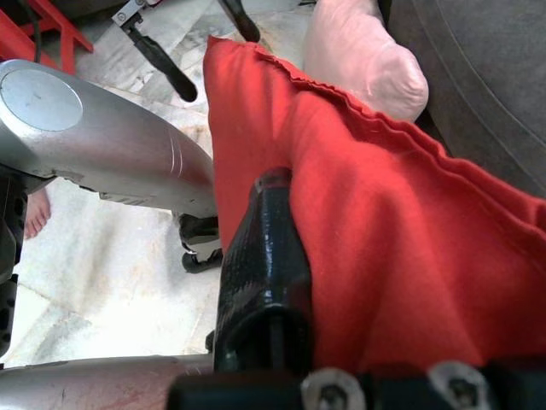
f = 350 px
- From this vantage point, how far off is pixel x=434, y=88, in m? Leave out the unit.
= 0.636
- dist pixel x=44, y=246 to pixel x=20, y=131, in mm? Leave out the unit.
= 776
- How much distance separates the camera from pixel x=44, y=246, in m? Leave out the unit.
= 0.874
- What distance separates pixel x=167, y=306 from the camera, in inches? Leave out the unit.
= 31.2
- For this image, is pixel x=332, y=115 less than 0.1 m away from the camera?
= yes
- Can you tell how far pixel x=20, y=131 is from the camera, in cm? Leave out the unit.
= 23.4
